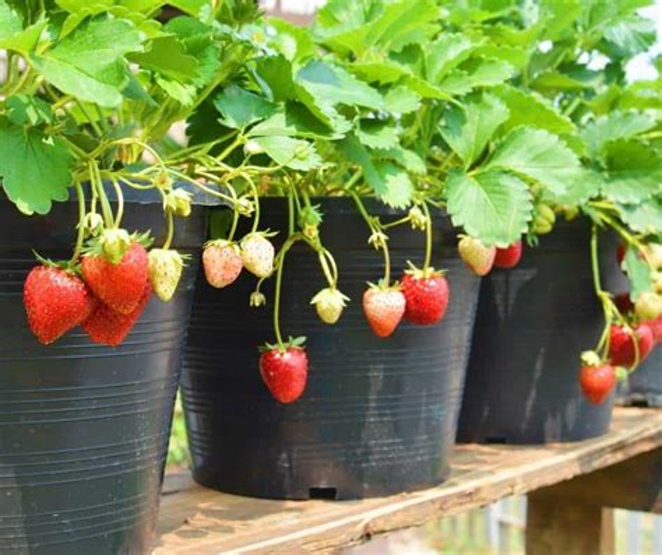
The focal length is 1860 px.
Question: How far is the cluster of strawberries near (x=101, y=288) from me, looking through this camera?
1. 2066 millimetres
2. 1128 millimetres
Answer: 2

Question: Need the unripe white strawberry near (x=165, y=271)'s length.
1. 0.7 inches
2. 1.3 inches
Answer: 2

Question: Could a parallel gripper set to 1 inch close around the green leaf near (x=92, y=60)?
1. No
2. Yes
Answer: 1

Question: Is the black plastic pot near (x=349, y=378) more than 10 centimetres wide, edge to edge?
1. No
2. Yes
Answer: 2

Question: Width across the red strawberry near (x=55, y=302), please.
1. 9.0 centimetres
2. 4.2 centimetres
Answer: 2

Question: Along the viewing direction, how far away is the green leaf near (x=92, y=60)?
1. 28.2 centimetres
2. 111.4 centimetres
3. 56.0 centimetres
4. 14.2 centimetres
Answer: 2

